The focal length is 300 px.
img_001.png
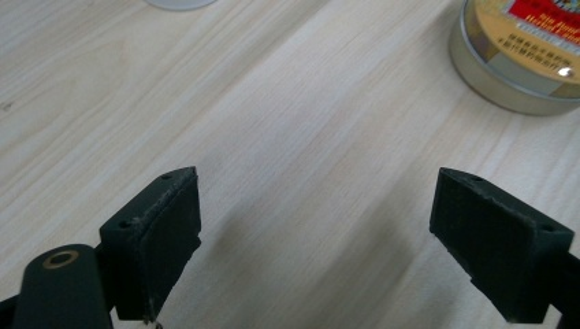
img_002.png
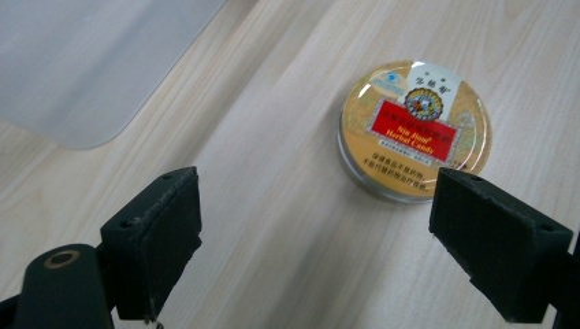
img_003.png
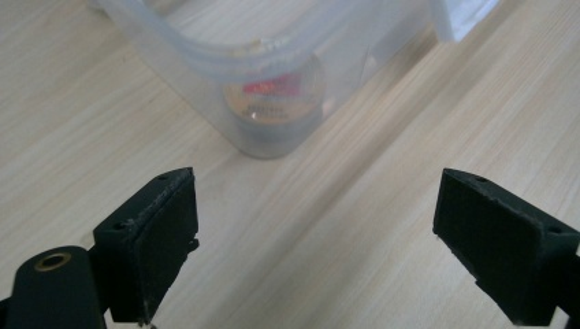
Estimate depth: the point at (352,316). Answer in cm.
16.7 centimetres

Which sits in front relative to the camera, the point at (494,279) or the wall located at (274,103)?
the point at (494,279)

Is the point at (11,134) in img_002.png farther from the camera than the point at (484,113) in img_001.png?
yes

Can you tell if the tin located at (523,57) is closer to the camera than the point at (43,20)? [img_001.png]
yes

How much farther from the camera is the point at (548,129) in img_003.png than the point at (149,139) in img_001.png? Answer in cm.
7.3 centimetres

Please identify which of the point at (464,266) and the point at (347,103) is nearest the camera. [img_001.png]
the point at (464,266)

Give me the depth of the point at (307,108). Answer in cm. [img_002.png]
17.0 centimetres

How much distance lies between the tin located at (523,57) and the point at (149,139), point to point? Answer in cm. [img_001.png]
15.5 centimetres

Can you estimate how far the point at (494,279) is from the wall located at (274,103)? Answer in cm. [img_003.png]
17.7 centimetres

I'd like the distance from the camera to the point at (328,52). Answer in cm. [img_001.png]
14.5 centimetres

